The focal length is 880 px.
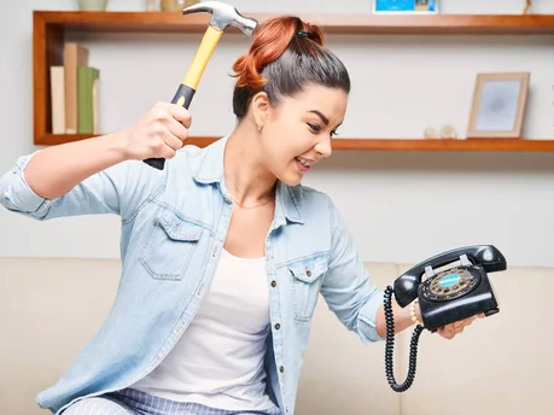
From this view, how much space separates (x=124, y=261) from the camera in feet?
5.90

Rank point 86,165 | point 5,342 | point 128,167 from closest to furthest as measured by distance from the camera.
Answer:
point 86,165 → point 128,167 → point 5,342

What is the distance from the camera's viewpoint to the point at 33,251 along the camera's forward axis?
3.15 metres

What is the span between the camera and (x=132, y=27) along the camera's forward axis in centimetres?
296

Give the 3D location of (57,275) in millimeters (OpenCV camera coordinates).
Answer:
(-583, 181, 2343)

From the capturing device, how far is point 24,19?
310 centimetres

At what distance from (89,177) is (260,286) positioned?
0.40 meters

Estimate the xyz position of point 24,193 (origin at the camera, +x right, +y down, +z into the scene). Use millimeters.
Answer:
(-418, -23, 1464)

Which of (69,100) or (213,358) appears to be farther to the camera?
(69,100)

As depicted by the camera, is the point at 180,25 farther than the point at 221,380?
Yes

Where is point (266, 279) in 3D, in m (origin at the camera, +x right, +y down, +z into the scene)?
(-0.02, 0.14, 1.76)

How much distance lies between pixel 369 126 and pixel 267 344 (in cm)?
133

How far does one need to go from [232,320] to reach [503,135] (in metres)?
1.45

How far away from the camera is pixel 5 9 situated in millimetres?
3100

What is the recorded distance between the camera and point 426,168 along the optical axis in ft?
9.99

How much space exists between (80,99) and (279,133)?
1.43 m

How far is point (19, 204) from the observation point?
148cm

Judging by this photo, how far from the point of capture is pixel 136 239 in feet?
5.76

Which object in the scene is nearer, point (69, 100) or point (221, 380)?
point (221, 380)

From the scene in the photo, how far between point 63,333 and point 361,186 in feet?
3.97

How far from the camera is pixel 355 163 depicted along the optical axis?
3.05 meters

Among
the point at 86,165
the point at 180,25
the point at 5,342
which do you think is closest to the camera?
the point at 86,165

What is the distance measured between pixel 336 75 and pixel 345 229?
16.2 inches
